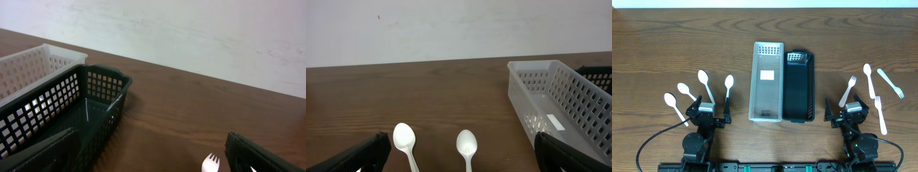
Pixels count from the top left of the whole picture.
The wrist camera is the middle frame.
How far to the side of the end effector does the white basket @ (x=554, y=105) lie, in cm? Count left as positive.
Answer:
-22.6
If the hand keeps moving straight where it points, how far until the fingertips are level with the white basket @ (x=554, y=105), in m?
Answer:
0.240
